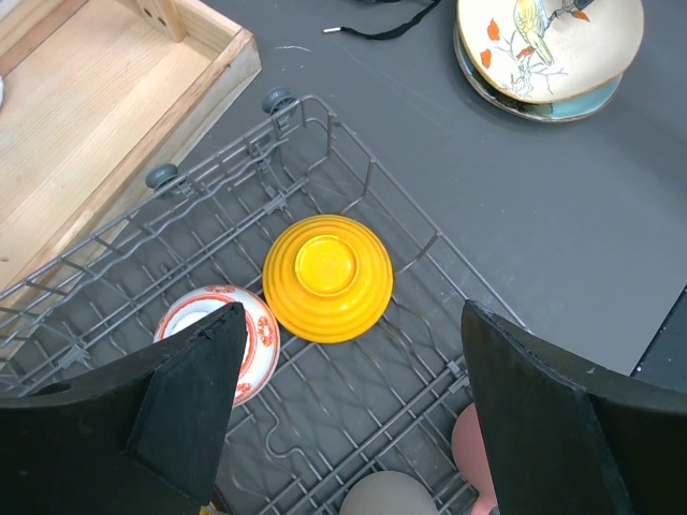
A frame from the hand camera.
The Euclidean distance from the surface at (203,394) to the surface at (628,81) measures 59.4cm.
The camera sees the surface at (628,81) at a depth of 49.8cm.
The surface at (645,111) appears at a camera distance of 48.8cm.
